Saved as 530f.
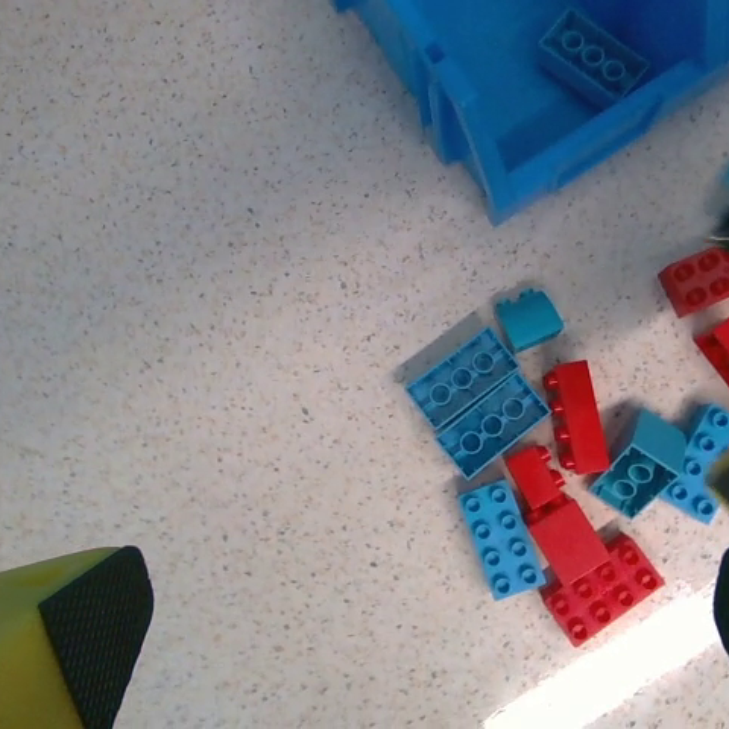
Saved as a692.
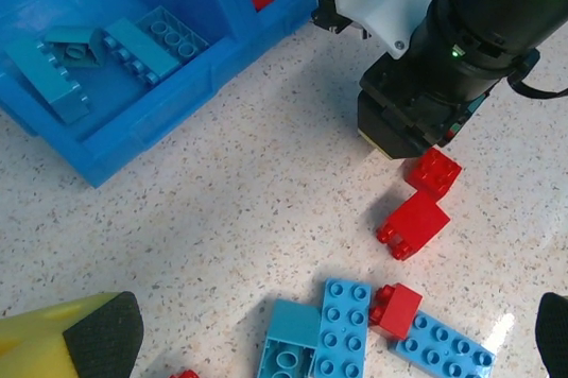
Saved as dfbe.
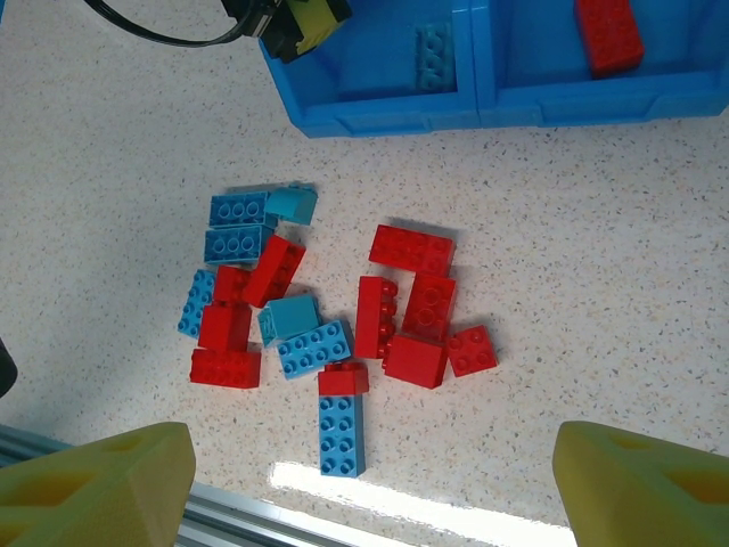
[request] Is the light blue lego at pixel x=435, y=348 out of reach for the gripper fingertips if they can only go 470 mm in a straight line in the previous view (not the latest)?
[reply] No
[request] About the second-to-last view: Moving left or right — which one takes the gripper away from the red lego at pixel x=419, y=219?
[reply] Left
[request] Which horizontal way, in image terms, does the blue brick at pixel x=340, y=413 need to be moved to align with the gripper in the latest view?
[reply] Right
